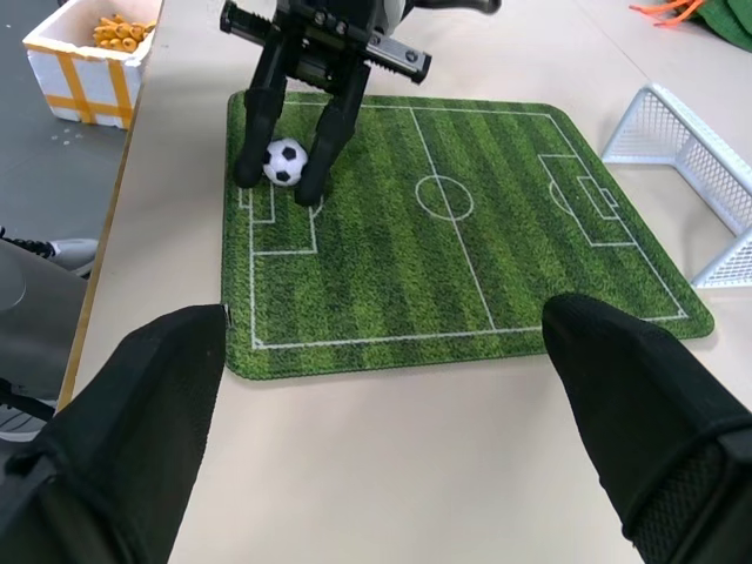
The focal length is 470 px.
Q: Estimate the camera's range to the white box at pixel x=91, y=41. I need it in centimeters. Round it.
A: about 131 centimeters
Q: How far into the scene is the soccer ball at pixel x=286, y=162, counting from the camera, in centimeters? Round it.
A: about 23 centimeters
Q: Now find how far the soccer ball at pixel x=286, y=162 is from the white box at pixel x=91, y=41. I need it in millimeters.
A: about 1454 millimeters
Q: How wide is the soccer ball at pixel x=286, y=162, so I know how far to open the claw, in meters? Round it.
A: about 0.02 meters
